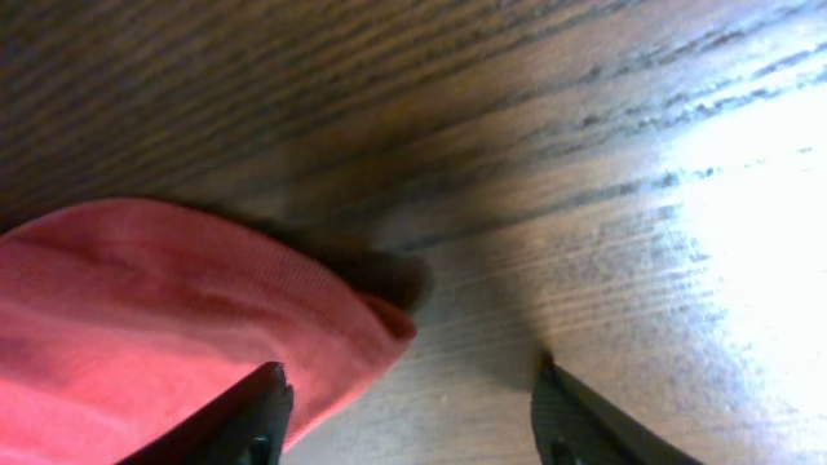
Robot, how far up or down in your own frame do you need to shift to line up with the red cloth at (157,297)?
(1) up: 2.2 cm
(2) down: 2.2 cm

1

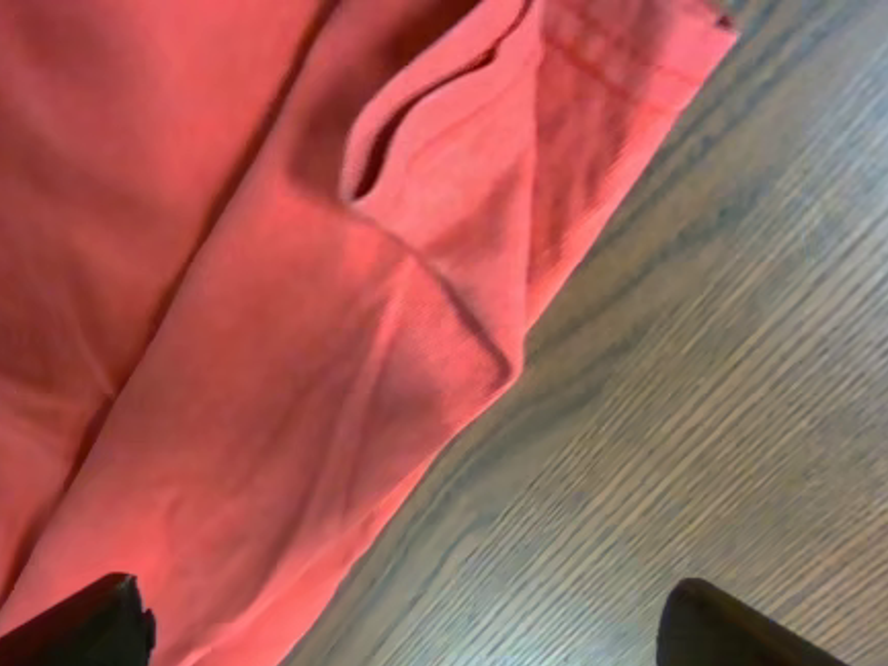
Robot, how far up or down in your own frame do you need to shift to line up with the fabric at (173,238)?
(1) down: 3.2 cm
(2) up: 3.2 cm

2

